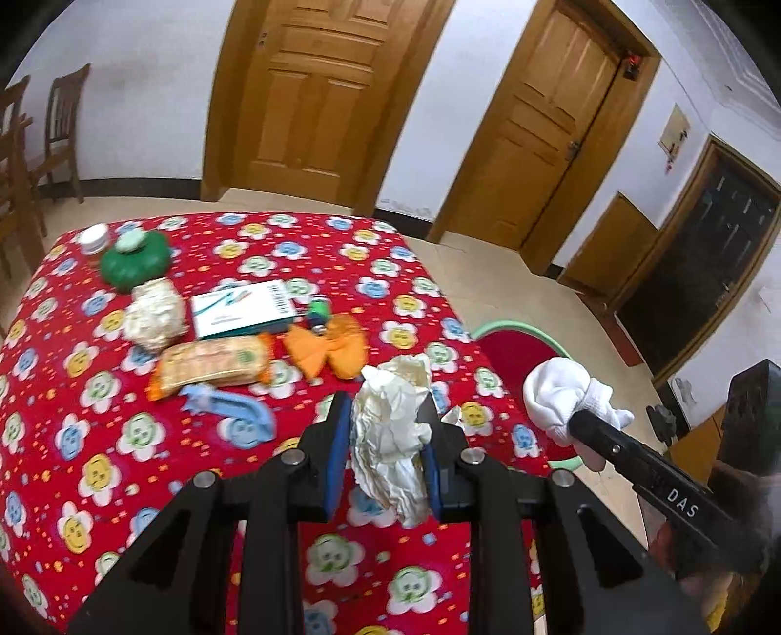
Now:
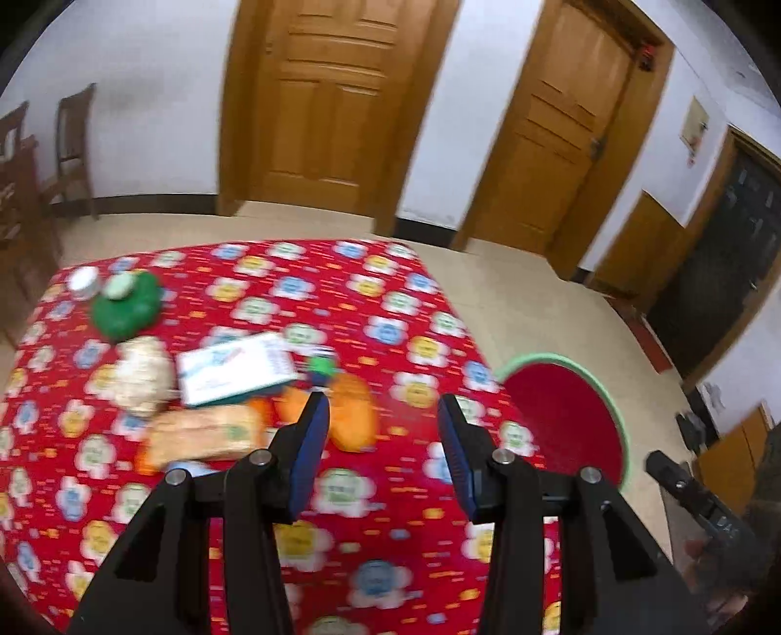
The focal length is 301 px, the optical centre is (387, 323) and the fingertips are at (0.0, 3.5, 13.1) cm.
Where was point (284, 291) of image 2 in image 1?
[282, 252]
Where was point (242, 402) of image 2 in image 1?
[250, 333]
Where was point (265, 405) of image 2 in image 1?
[271, 339]
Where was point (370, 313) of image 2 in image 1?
[358, 273]
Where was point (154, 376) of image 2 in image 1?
[170, 309]
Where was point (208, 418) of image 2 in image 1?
[219, 346]
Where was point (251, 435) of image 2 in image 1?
[259, 359]
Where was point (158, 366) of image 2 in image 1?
[174, 302]
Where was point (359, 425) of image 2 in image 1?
[353, 353]
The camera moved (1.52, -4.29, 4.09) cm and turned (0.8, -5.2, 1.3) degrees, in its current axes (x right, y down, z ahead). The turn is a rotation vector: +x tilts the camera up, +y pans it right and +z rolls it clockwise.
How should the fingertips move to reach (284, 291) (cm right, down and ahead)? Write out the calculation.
In image 1: (282, 252)
Lens distortion: too large to triangulate
Depth ~ 31.0 cm
Right of the camera ~ -11.1 cm
Down from the camera ~ -3.4 cm
From the fingertips = (right, down, depth) - fingertips = (-11.1, -3.4, 31.0) - (0.0, 3.5, 13.1) = (-11.1, -6.9, 17.9) cm
Between the fingers? no
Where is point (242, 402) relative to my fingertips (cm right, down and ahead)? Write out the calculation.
In image 1: (250, 333)
Lens distortion: too large to triangulate
Depth ~ 20.2 cm
Right of the camera ~ -10.9 cm
Down from the camera ~ 6.0 cm
From the fingertips = (right, down, depth) - fingertips = (-10.9, 6.0, 20.2) - (0.0, 3.5, 13.1) = (-10.9, 2.5, 7.1) cm
Between the fingers? no
